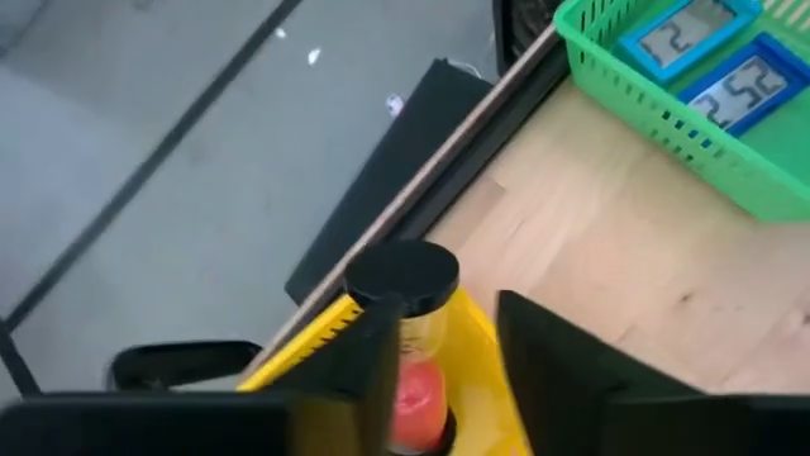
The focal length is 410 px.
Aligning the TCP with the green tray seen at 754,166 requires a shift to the right.
